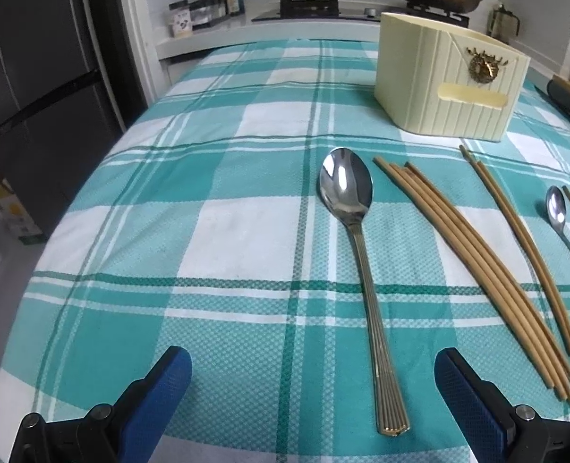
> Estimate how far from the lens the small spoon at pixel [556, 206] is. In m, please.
0.179 m
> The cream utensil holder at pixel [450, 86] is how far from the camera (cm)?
23.3 cm
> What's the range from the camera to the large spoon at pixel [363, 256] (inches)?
6.9 in
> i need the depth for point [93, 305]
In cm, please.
17.0 cm
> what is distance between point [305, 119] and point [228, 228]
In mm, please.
171 mm
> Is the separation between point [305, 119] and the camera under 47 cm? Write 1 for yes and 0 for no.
1
